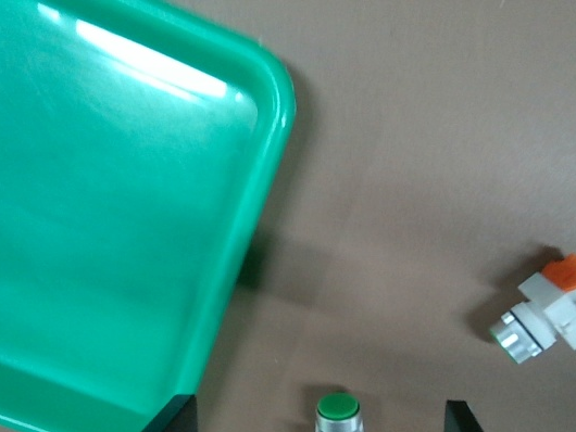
the green button at (340, 406) width across (centimeters): 2.4
distance from the shallow green plastic tray at (145, 118) to the green button at (340, 406) (centimeters): 19.2
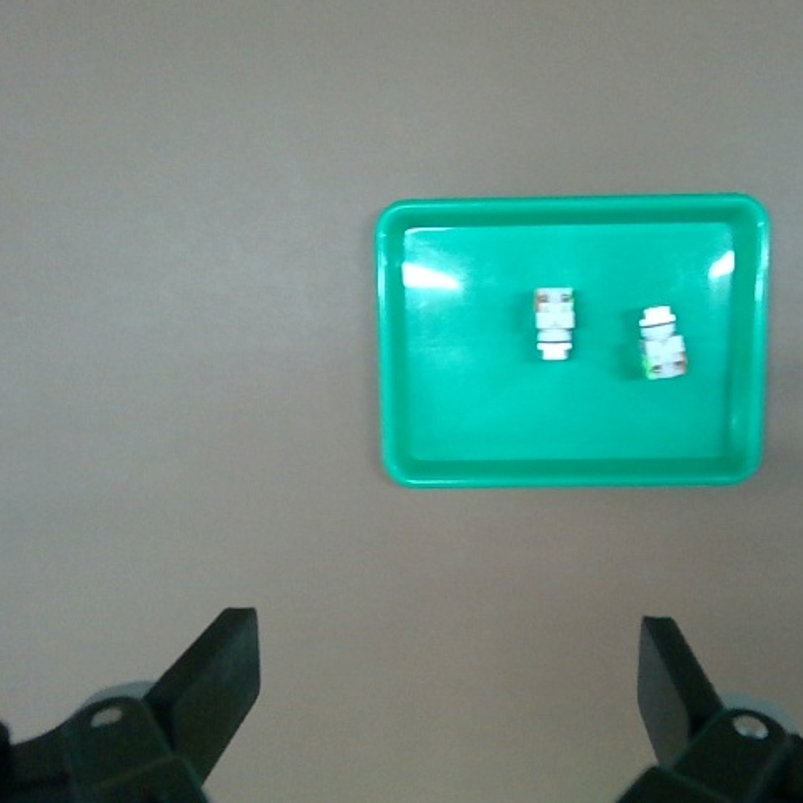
the shallow green plastic tray width across (centimeters): 33.6
